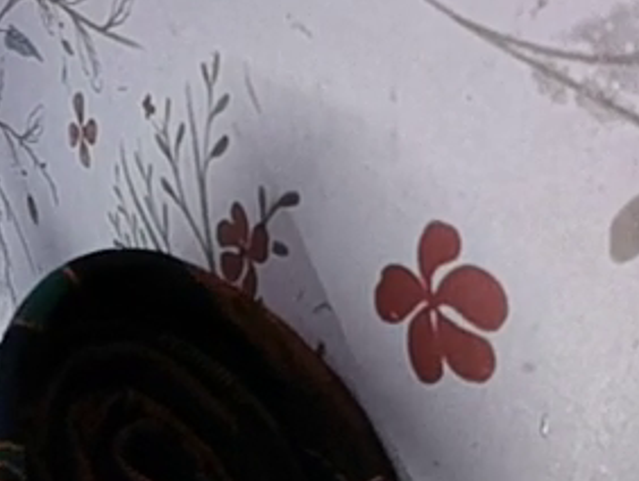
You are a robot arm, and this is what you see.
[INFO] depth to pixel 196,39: 105 millimeters
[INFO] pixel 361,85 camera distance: 80 millimeters
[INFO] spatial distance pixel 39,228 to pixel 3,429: 110 millimeters
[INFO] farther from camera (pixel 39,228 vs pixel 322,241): pixel 39,228
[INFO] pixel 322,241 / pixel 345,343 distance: 12 millimeters
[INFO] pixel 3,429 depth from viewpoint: 73 millimeters
